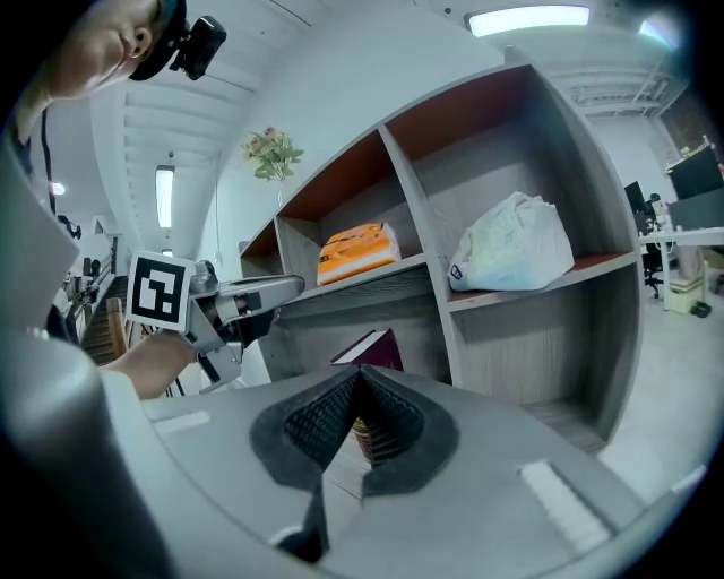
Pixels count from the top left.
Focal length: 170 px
- nearer the camera, pixel x=330, y=180 or pixel x=352, y=138: pixel x=330, y=180
- pixel x=470, y=279 observed depth (m): 0.188
- depth of pixel x=217, y=329 (m): 0.153
- which farther pixel x=287, y=222 or pixel x=395, y=135: pixel x=287, y=222
- pixel x=480, y=276 distance from viewpoint (m): 0.171
- true distance pixel x=470, y=279 to pixel x=395, y=135 (m): 0.251
